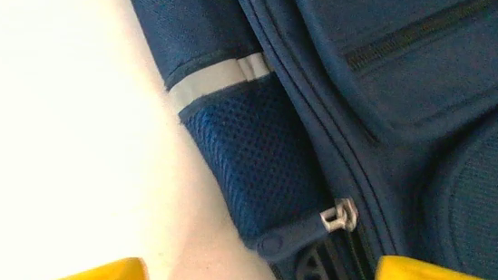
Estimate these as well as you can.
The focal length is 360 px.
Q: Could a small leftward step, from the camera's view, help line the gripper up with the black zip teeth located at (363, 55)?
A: no
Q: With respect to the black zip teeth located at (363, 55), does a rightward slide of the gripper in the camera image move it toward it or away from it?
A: toward it
